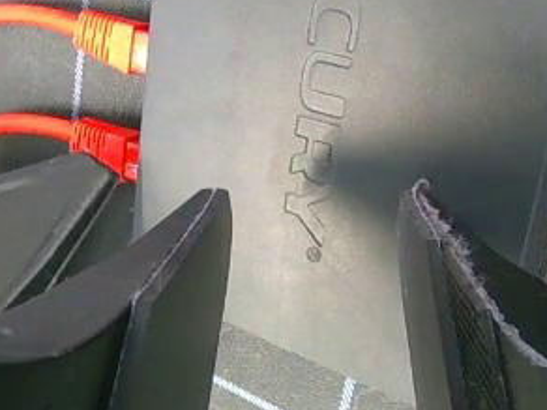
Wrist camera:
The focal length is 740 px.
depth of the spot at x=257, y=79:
6.4 in
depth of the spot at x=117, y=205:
8.0 in
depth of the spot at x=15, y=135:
9.9 in
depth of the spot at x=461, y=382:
3.6 in
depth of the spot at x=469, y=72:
5.4 in
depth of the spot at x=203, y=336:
5.0 in
